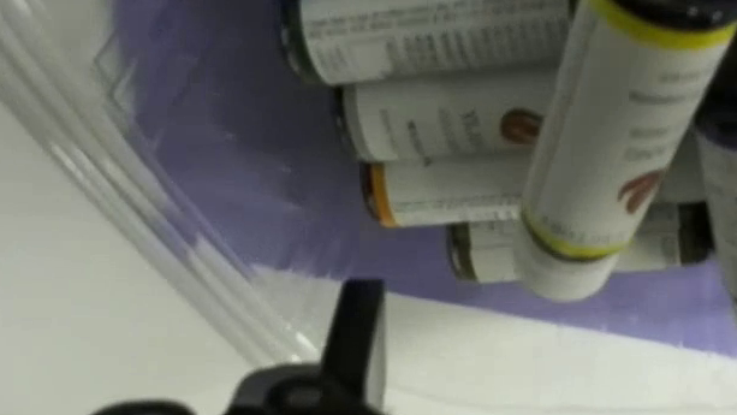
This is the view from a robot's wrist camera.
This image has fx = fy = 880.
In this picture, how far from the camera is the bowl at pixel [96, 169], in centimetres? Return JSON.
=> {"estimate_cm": 26.0}
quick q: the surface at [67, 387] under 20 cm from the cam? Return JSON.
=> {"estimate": false}
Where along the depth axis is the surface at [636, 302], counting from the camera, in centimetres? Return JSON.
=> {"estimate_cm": 26.6}
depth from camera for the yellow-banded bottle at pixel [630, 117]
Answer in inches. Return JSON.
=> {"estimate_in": 5.3}
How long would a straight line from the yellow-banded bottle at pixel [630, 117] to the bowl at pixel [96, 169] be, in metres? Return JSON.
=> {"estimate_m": 0.172}
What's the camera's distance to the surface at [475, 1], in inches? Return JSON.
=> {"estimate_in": 6.0}
